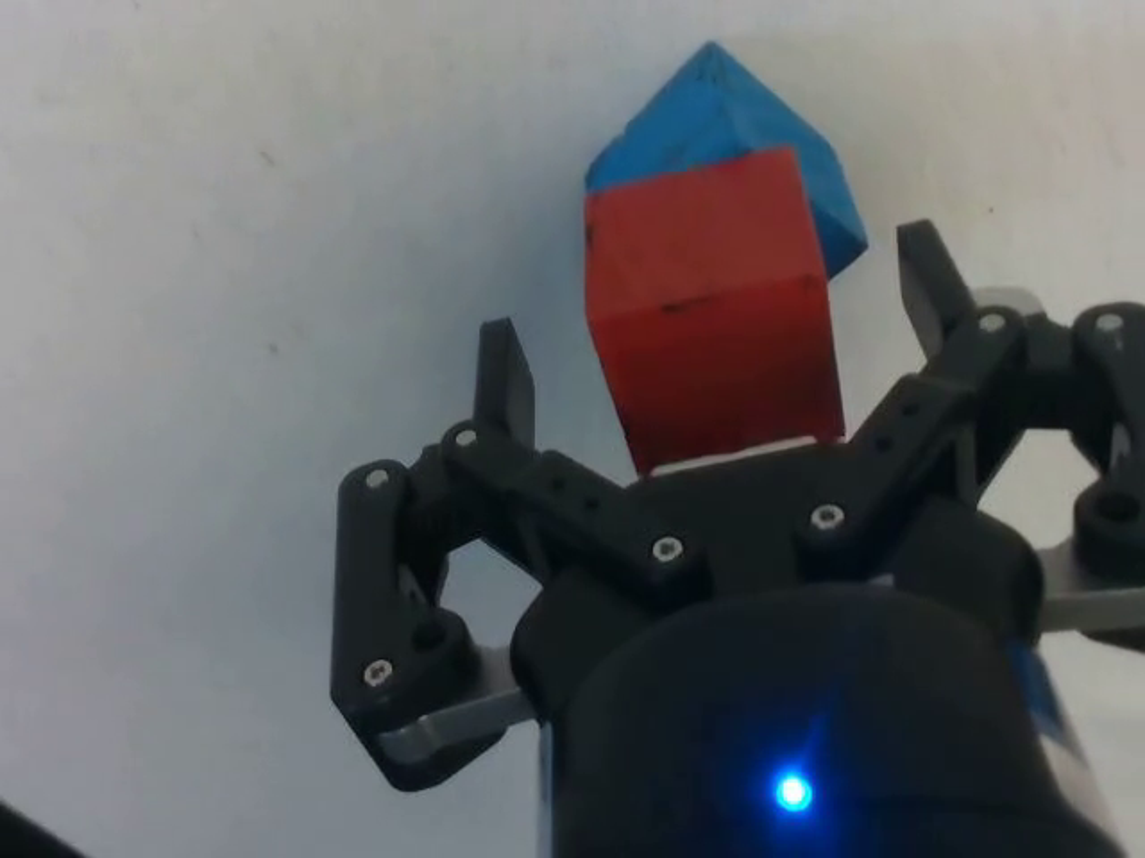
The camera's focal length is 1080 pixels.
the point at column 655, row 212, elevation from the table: 0.067 meters
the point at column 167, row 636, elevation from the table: 0.000 meters
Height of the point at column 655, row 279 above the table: 0.090 meters
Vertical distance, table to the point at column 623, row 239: 0.074 meters
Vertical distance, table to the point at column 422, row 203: 0.000 meters
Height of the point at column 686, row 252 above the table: 0.084 meters
